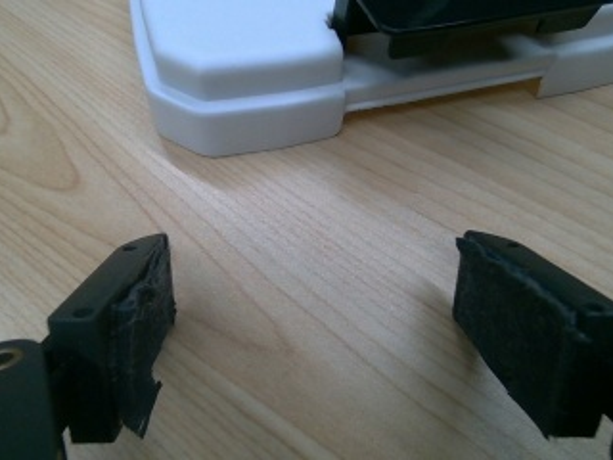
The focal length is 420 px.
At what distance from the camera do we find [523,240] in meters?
0.12

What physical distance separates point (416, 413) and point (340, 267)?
0.04 m

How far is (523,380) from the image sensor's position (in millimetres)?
73

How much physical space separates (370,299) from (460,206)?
0.04 metres

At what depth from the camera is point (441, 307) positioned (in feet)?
0.36

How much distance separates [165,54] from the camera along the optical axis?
11.2 centimetres

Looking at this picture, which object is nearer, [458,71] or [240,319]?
[240,319]

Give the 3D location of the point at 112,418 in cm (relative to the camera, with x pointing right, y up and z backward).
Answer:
(-3.0, -2.9, -6.2)

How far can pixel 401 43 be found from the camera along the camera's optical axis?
10.4cm

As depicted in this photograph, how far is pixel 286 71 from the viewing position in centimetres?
11.4

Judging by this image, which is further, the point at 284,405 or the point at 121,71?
the point at 121,71

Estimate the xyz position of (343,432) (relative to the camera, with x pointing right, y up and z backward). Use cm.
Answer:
(0.8, -4.5, -9.3)

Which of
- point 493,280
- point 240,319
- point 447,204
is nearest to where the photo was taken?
point 493,280

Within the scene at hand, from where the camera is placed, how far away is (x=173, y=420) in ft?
0.30

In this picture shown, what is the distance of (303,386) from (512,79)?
0.379 ft

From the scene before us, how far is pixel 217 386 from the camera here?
95 mm

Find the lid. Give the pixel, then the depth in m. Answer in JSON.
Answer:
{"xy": [257, 58], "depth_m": 0.111}
